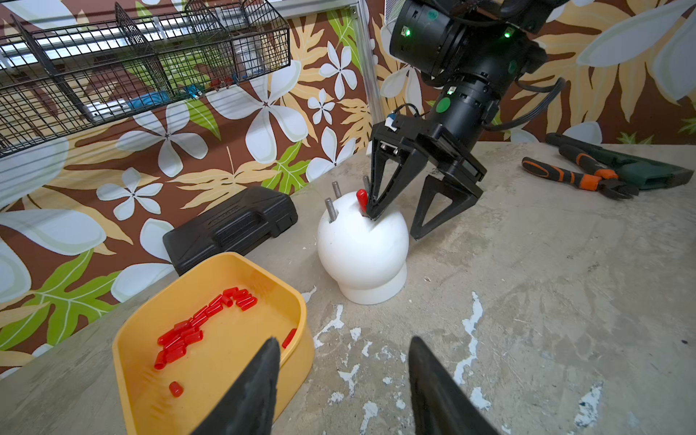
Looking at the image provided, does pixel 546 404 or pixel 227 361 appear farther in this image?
pixel 227 361

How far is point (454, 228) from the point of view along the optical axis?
1.245ft

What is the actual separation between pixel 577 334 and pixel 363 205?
227 millimetres

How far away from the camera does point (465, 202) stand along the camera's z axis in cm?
27.2

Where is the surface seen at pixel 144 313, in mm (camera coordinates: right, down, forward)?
(-267, 124, 323)

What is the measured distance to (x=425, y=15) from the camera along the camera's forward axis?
0.740ft

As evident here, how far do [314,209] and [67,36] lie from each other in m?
0.47

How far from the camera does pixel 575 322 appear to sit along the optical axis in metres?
0.23

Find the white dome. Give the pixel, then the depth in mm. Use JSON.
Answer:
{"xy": [361, 256], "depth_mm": 266}

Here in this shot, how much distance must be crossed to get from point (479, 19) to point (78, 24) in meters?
0.56

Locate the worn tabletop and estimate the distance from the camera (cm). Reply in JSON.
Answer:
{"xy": [527, 301], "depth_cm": 25.8}

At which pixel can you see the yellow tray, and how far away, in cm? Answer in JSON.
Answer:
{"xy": [241, 260], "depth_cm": 35.0}

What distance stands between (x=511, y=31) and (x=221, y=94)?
554 mm

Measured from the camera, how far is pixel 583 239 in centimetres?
30.0

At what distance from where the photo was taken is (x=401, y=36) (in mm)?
240

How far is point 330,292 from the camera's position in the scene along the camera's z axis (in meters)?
0.34

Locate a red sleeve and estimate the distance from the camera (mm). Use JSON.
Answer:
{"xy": [361, 198], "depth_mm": 271}

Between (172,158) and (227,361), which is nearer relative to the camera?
(227,361)

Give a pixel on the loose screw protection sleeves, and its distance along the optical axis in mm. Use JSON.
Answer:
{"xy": [188, 335], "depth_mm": 335}

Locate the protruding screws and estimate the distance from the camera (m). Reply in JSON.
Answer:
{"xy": [331, 210], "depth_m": 0.282}

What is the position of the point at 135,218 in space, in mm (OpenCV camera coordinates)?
(-426, 9, 495)

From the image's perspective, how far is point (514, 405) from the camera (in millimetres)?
195

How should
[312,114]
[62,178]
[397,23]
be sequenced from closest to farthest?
1. [397,23]
2. [62,178]
3. [312,114]
